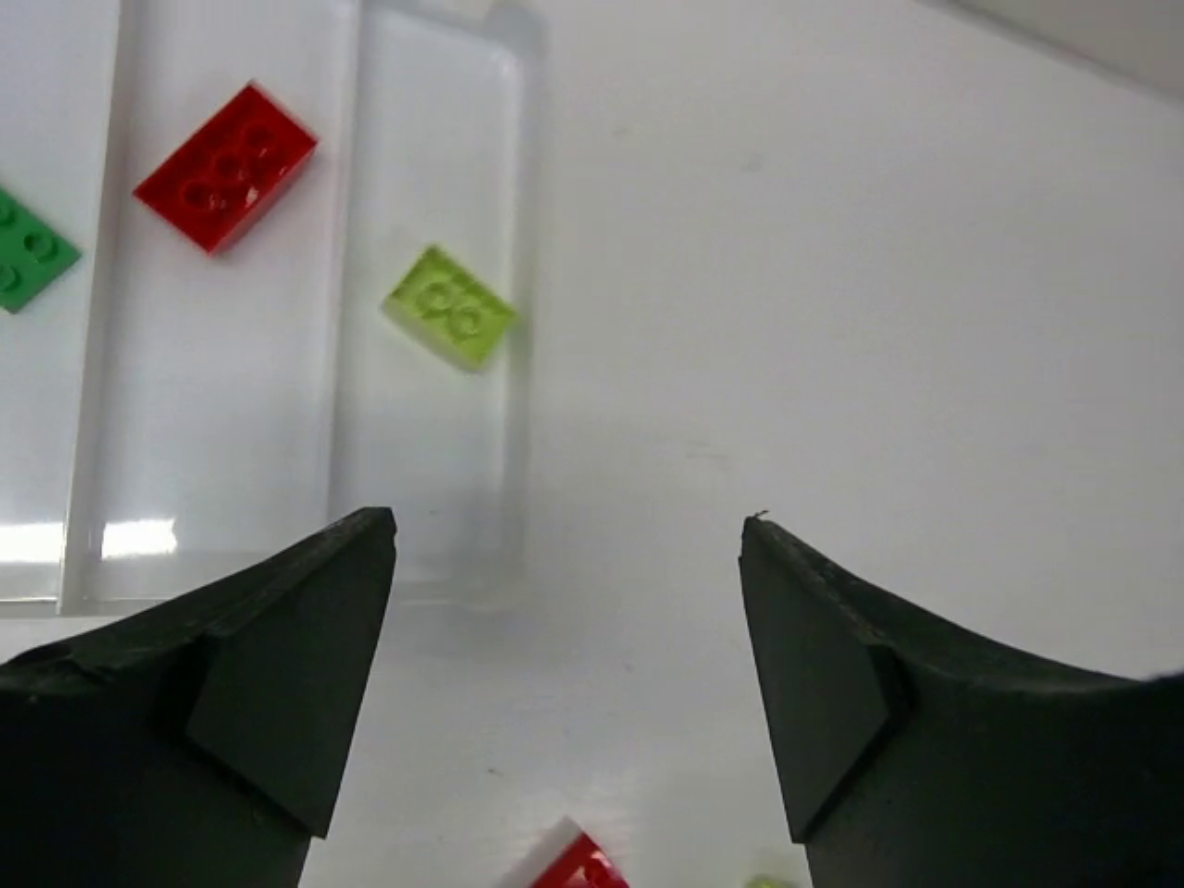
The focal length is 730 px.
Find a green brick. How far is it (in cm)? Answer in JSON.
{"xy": [441, 304], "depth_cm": 30.5}
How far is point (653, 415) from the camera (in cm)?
36.8
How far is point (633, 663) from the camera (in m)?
0.353
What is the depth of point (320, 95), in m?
0.309
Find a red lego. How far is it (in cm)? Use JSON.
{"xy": [241, 161], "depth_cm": 27.2}
